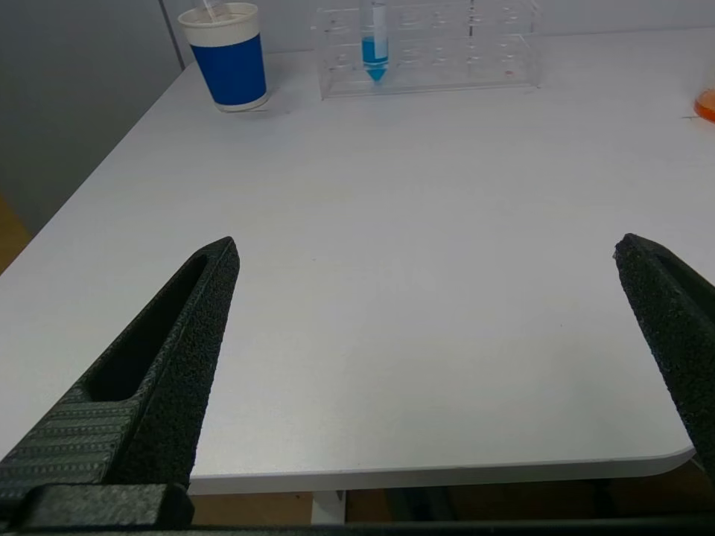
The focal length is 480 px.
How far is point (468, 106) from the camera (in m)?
0.492
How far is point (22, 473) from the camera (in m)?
0.063
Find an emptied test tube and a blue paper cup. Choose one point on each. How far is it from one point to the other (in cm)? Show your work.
Emptied test tube: at (375, 43), depth ≈ 51.1 cm
Blue paper cup: at (223, 39), depth ≈ 46.5 cm
Offset across the image ≈ 14.7 cm
Depth offset = 51.1 - 46.5 = 4.6 cm
Straight-line distance = sqrt(offset across the image^2 + depth offset^2) = sqrt(14.7^2 + 4.6^2) = 15.4 cm
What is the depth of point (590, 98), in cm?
48.8
